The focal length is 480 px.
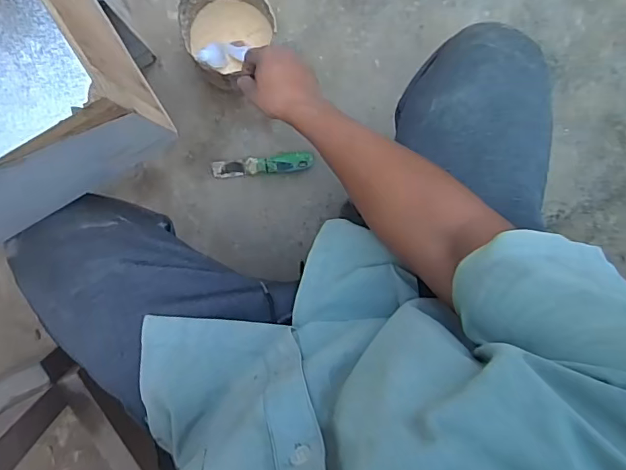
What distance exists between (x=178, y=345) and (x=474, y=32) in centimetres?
45.2

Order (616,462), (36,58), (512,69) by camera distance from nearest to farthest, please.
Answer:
(616,462)
(36,58)
(512,69)

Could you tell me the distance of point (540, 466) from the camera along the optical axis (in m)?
0.196

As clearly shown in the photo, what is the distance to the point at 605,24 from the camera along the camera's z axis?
82.6 centimetres

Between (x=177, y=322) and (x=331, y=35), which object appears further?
(x=331, y=35)

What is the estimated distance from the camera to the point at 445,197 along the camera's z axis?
39.6 cm

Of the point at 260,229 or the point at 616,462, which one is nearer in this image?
the point at 616,462

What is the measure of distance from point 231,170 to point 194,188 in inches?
2.74

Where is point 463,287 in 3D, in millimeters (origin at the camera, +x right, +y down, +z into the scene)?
(109, 38, 347)

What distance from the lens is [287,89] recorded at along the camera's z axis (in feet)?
1.744

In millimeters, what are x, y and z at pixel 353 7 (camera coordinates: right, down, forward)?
(65, -371, 782)

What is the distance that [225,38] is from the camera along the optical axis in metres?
0.727

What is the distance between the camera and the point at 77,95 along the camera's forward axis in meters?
0.277

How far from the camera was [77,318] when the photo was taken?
0.511m

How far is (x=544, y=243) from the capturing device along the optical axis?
34.1 cm

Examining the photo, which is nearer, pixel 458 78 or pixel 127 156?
pixel 458 78

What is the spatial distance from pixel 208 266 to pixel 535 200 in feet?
1.189

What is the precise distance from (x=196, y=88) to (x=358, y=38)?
278 millimetres

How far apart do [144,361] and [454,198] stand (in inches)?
13.82

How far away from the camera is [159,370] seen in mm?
499

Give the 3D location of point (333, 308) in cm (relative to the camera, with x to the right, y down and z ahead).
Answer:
(2.1, 7.6, 49.7)

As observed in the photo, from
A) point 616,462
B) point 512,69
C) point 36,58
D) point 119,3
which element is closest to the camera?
point 616,462

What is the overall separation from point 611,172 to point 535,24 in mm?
308
